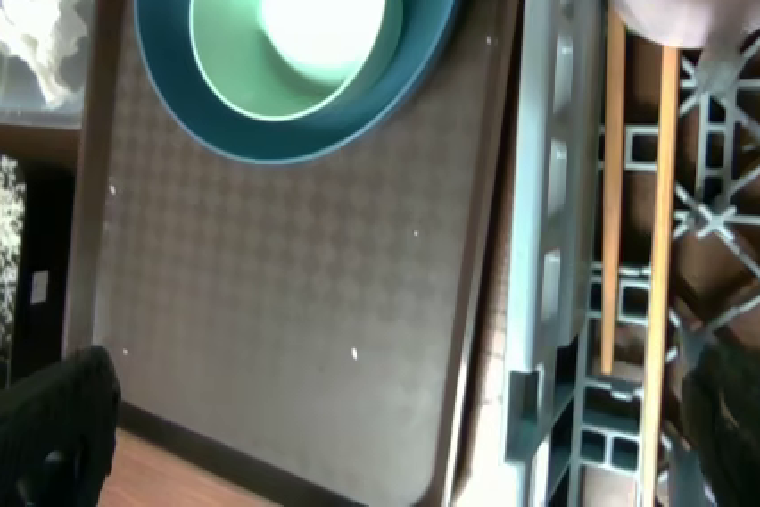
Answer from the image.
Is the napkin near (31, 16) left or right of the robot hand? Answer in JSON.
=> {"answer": "left"}
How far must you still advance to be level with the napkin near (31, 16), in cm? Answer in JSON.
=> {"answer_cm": 34.5}
